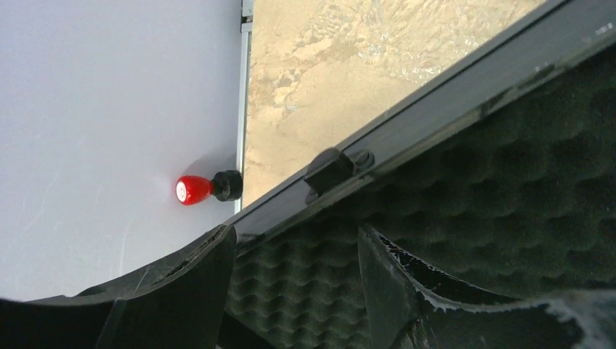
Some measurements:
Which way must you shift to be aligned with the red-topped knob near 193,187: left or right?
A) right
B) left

B

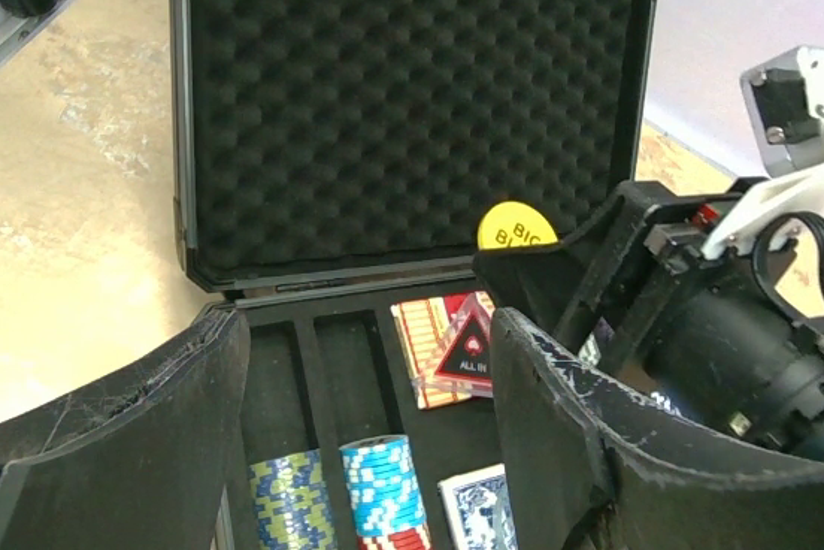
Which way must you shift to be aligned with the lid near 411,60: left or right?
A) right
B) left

A

